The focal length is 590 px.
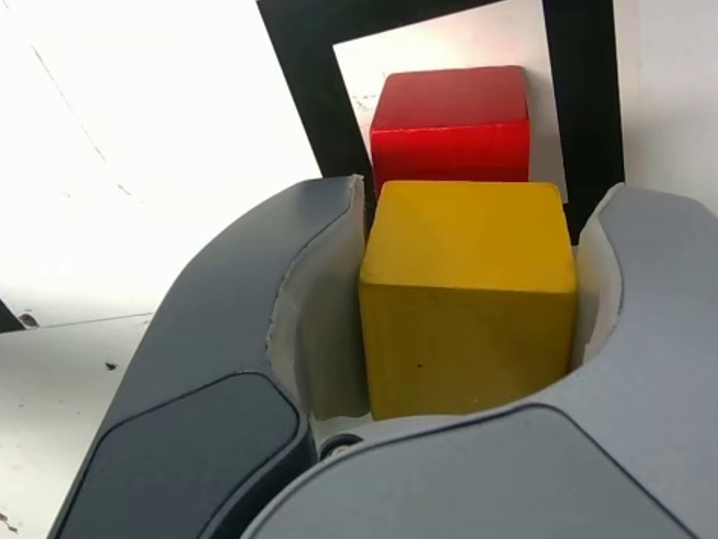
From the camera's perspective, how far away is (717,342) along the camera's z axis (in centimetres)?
6.8

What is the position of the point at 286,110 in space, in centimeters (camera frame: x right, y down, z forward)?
(-2.4, -5.2, 19.1)

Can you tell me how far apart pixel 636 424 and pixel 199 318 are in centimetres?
5.8

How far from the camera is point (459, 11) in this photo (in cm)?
16.3

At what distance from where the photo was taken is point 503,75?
166 millimetres

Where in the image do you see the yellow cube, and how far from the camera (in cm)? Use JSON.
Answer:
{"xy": [471, 296], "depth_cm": 10.3}

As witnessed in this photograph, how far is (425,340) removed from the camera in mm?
110

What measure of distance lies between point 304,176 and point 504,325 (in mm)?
118

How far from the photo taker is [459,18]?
6.48 inches

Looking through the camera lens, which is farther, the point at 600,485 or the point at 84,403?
the point at 84,403

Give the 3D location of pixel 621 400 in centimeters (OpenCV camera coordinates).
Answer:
(2.8, 1.4, 6.3)

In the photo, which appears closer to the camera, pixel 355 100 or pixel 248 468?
pixel 248 468

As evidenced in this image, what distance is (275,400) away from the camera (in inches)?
2.86

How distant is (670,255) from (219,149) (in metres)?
0.158

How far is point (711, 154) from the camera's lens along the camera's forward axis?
0.178 m

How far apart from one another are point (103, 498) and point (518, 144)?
0.116 metres

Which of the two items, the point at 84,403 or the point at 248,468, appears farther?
the point at 84,403

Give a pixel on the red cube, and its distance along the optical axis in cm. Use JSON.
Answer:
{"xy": [448, 128], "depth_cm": 14.3}

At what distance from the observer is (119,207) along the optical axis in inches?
8.93
